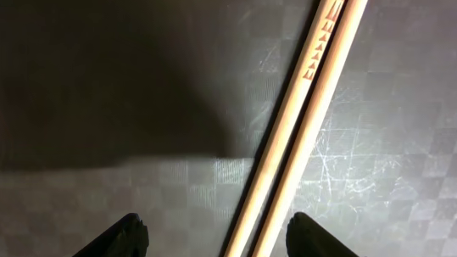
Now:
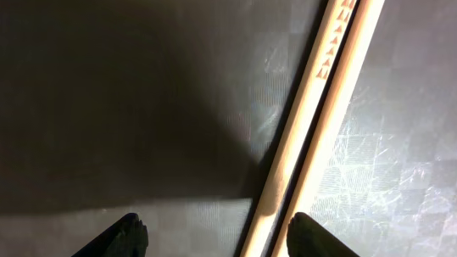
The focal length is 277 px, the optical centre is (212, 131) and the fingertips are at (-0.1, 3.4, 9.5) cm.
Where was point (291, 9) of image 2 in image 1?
[283, 20]
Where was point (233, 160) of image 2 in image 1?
[229, 148]
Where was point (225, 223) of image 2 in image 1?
[221, 204]
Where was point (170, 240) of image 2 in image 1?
[172, 217]
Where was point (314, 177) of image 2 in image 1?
[300, 165]
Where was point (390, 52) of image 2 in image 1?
[369, 59]
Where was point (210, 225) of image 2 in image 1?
[207, 205]
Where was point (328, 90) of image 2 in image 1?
[313, 89]
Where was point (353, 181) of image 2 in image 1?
[334, 170]
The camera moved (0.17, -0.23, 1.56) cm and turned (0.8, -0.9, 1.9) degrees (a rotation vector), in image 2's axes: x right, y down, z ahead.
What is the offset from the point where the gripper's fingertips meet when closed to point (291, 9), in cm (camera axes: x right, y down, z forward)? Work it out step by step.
Match in image 1: (283, 20)
Lens distortion: small
Corrected for the turn = (283, 20) rotated by (-0.8, 0.9, -1.9) degrees = (284, 22)
Parallax in y = 22 - 9 = 13 px
Pixels from centre = 22 - 131 = -109 px
Depth = (focal length · move down - pixels from centre · move ahead) / parallax = (277 · (-0.23) - (-109) · 1.56) / 13 = (-63.71 - (-170.04)) / 13 = 106.33 / 13 = 8.2 cm
Right of the camera = (x - centre x) · depth / focal length = (291 - 212) · 8.2 / 277 = 2.3 cm
Down from the camera = (y - centre y) · depth / focal length = (9 - 131) · 8.2 / 277 = -3.6 cm
Offset = (right, down, depth) - fingertips = (2.3, -3.6, 8.2) - (-0.1, 3.4, 9.5) = (2.4, -7.0, -1.3) cm
Would the fingertips close on that exact spot? no
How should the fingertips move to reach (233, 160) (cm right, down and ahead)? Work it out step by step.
Match in image 1: (229, 148)
Lens distortion: small
Corrected for the turn = (229, 148) rotated by (-0.8, 0.9, -1.9) degrees = (234, 151)
Parallax in y = 151 - 160 = -9 px, too small to triangulate
Estimated depth ≈ 10.5 cm
Right of the camera = (x - centre x) · depth / focal length = (233 - 212) · 10.5 / 277 = 0.8 cm
Down from the camera = (y - centre y) · depth / focal length = (160 - 131) · 10.5 / 277 = 1.1 cm
Offset = (right, down, depth) - fingertips = (0.8, 1.1, 10.5) - (-0.1, 3.4, 9.5) = (0.9, -2.3, 1.0) cm
Would the fingertips close on that exact spot? no
